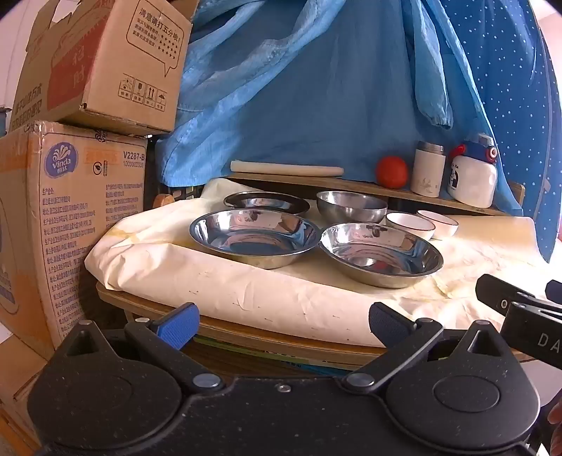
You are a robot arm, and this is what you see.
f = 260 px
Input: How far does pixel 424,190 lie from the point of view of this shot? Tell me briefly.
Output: 46.9 cm from the camera.
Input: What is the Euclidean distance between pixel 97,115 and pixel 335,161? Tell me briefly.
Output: 47.5 cm
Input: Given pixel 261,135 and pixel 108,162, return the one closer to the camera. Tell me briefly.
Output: Pixel 108,162 is in front.
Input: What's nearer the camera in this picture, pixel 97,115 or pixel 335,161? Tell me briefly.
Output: The closer one is pixel 97,115.
